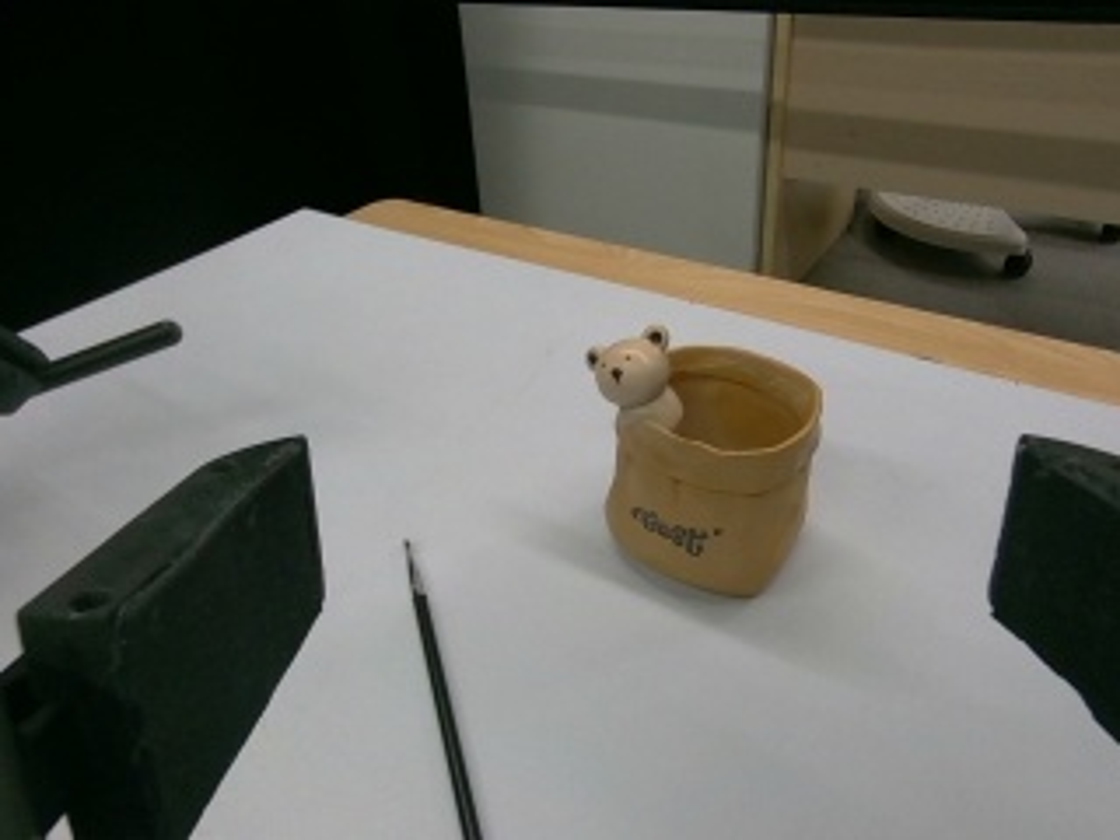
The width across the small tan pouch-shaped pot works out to 3.0 inches.
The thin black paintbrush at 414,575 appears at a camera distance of 12.8 inches.
